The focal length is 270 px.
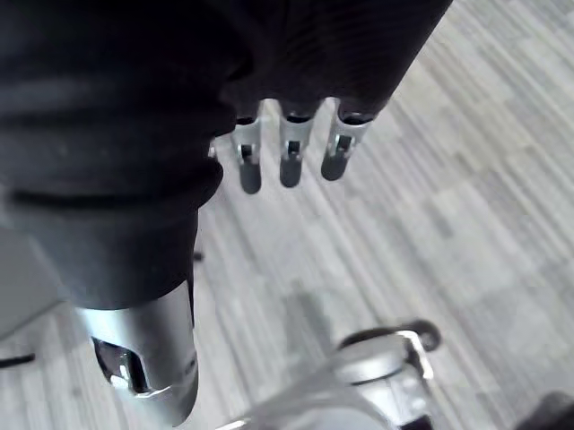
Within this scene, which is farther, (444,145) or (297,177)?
(444,145)

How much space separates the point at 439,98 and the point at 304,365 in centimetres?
69.8

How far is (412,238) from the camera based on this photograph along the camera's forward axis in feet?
1.945

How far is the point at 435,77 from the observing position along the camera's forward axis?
659mm

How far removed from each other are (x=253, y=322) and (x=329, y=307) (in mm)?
190

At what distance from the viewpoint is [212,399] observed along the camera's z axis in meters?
0.645

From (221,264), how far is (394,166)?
494mm

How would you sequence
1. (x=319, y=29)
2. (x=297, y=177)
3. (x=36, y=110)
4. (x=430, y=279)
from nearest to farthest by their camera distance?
(x=36, y=110), (x=319, y=29), (x=297, y=177), (x=430, y=279)

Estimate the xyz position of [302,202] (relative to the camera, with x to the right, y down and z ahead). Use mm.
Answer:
(62, -55, 684)

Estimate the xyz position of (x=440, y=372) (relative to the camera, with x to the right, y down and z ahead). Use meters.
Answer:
(0.320, 0.293, 0.527)

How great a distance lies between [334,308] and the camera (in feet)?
1.990

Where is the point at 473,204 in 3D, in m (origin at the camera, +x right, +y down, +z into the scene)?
(0.417, -0.040, 0.575)

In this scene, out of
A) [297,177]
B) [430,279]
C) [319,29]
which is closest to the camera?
[319,29]

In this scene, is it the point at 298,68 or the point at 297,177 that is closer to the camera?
the point at 298,68

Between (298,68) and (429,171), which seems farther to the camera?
(429,171)

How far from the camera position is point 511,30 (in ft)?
2.082

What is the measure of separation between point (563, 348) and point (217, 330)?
0.711 m

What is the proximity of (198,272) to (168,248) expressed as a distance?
27.72 inches

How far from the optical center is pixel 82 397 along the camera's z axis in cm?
77.2

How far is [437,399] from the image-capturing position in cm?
51.7

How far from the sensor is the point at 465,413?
501 mm

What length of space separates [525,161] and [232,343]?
77.1 centimetres

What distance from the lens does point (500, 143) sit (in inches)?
23.07
